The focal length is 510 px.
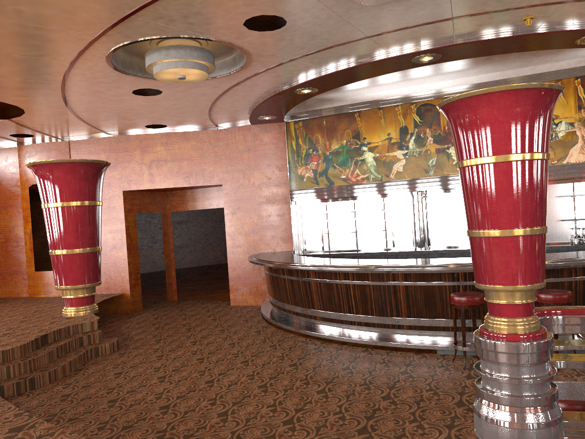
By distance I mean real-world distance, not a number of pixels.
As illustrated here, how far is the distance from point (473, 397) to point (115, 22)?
185 inches

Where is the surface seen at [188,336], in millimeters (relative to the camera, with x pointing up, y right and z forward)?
(-1661, -1570, 7626)

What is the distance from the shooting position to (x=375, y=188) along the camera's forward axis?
9159mm

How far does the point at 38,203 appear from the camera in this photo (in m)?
16.6

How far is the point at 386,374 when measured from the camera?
5.25 m

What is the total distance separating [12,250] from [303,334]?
22.8ft

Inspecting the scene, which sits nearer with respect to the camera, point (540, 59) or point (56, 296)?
point (540, 59)

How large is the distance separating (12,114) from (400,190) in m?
7.09

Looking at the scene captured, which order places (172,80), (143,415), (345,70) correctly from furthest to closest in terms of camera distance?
1. (345,70)
2. (172,80)
3. (143,415)

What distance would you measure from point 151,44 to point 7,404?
4.06 metres

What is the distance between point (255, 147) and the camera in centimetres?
988

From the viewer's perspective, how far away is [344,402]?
4.55 metres

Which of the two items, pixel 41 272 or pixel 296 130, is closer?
pixel 296 130

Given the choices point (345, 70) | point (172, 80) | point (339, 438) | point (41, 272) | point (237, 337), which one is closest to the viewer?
point (339, 438)

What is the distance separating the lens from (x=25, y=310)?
8771mm

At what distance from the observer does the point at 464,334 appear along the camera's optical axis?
17.2 ft

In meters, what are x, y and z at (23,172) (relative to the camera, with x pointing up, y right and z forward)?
(1.13, -5.59, 10.53)

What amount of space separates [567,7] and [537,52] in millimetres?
2307

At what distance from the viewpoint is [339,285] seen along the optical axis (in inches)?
263

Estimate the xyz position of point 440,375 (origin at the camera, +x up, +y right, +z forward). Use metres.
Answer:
(-1.50, 1.48, 5.09)

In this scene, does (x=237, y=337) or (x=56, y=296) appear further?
(x=56, y=296)

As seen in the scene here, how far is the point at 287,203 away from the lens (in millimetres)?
9848

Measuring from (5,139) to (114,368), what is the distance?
20.6 feet
